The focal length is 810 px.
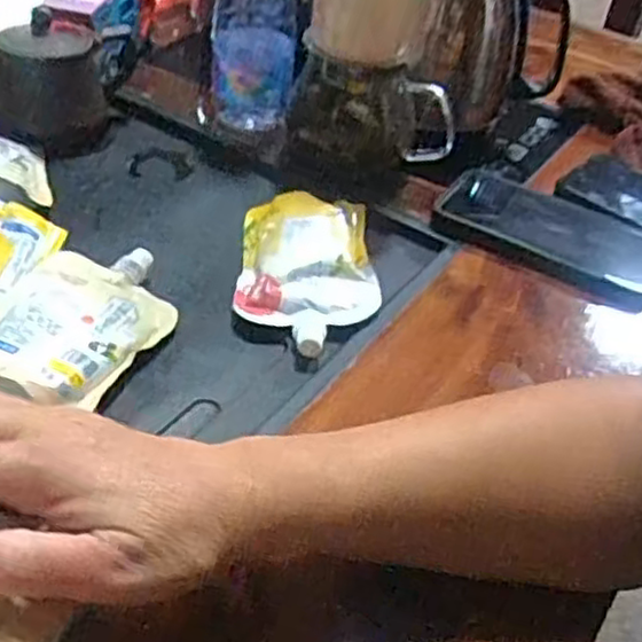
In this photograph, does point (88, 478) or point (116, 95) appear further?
point (116, 95)

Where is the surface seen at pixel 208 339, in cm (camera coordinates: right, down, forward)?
(-7.1, 1.2, 50.9)

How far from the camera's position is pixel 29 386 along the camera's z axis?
413 mm

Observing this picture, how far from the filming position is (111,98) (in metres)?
0.671

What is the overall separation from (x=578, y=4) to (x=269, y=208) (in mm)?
1252

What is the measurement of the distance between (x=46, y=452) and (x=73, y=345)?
0.177 metres

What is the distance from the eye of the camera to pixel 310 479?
0.320m

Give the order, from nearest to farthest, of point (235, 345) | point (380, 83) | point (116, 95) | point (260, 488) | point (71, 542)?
point (71, 542) < point (260, 488) < point (235, 345) < point (380, 83) < point (116, 95)

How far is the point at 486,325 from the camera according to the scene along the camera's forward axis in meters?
0.521

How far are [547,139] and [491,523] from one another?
481 millimetres

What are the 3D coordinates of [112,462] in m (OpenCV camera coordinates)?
(-0.075, 0.051, 0.287)

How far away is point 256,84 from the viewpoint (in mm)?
644

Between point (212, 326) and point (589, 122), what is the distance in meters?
0.431

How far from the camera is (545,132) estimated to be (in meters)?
0.742

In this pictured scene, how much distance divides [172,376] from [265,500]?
182 mm

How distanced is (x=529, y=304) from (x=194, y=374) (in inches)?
8.89

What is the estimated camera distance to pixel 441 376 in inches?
18.99

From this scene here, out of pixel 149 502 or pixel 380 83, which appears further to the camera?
pixel 380 83

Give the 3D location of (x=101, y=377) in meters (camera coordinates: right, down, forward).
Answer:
(-0.122, 0.032, 0.448)

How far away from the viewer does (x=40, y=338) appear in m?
0.440

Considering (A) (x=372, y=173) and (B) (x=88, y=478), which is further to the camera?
(A) (x=372, y=173)

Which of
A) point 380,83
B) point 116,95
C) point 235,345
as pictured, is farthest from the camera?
point 116,95

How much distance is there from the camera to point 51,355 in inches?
17.14
